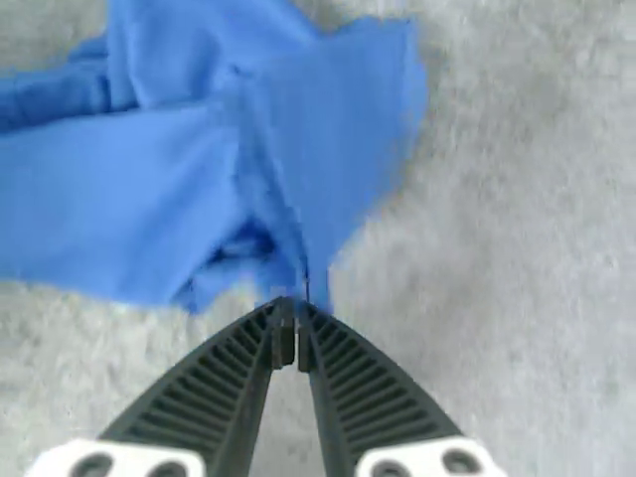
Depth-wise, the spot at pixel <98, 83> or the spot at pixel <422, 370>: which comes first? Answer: the spot at pixel <98, 83>
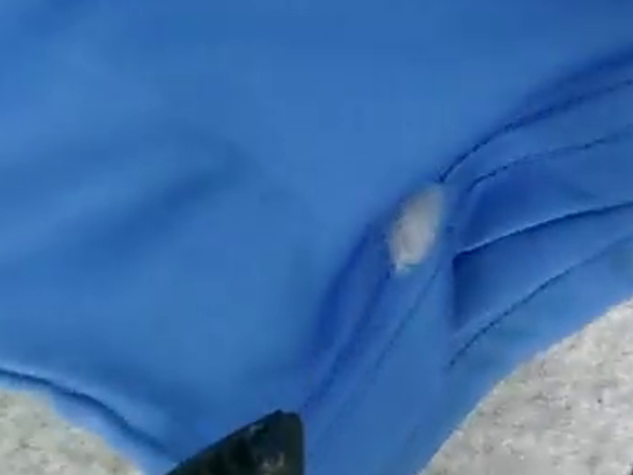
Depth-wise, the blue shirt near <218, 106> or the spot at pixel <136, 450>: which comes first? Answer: the blue shirt near <218, 106>
